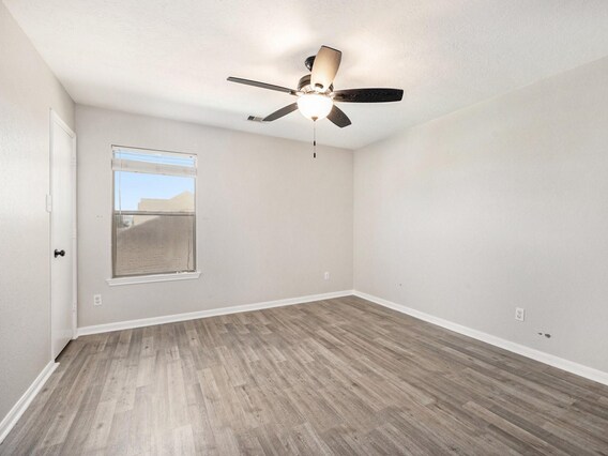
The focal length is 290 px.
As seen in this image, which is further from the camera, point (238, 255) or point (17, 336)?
point (238, 255)

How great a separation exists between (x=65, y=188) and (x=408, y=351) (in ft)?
12.4

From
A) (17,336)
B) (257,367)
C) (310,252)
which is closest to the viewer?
(17,336)

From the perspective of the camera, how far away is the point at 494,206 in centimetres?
296

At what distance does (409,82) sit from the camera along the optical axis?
105 inches

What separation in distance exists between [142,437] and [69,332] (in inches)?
80.2

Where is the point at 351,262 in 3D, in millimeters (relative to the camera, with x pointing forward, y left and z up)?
(5131, -863, -622)

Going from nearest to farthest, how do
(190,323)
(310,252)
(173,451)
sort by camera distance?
(173,451), (190,323), (310,252)

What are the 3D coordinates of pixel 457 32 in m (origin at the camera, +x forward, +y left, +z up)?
(1.94, -1.06, 1.34)

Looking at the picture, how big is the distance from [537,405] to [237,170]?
157 inches

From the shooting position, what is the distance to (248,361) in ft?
8.85

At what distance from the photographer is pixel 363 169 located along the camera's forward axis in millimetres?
4892

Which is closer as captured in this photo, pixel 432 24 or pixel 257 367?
pixel 432 24

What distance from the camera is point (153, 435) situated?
1.76 metres

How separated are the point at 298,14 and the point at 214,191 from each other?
8.71 ft

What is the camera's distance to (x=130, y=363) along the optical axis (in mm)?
2694

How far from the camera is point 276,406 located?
2.01m

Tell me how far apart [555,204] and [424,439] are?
2.26 metres

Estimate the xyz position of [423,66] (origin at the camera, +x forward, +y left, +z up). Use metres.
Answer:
(2.38, -1.01, 1.35)

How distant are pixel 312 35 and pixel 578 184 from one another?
2483 mm

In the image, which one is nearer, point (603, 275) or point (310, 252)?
point (603, 275)

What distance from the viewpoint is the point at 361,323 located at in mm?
3629

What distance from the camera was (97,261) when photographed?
11.4ft
